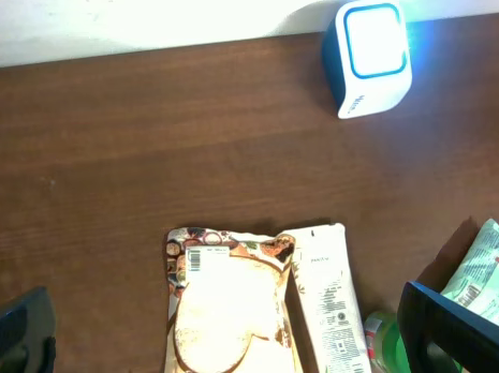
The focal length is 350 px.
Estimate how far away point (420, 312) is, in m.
0.085
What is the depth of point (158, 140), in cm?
45.1
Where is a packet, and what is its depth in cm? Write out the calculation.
Pixel: (229, 336)
Edge pixels: (170, 300), (283, 300)
Size in the image = 283 - 170 = 113 px
True size ≈ 12.8 cm
Distance from the camera = focal length × true size / size in the image = 350 × 12.8 / 113 = 39.6 cm
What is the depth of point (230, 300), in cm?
38.5
